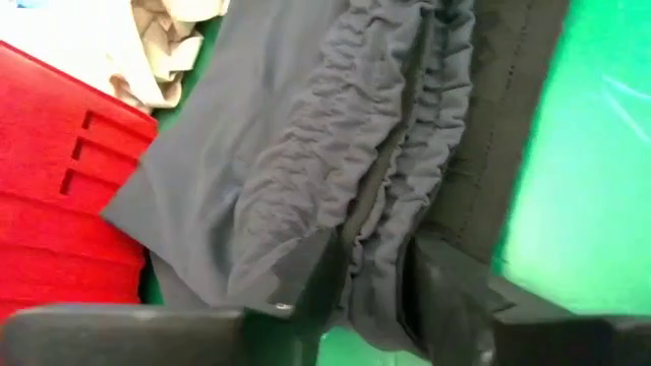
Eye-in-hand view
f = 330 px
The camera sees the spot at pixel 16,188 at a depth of 21.3 centimeters.
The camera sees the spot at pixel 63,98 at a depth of 27.7 centimeters.
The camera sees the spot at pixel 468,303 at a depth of 6.3 centimeters.
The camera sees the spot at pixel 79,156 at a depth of 25.9 centimeters.
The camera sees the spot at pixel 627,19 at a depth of 10.3 centimeters.
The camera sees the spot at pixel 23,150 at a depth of 23.1 centimeters.
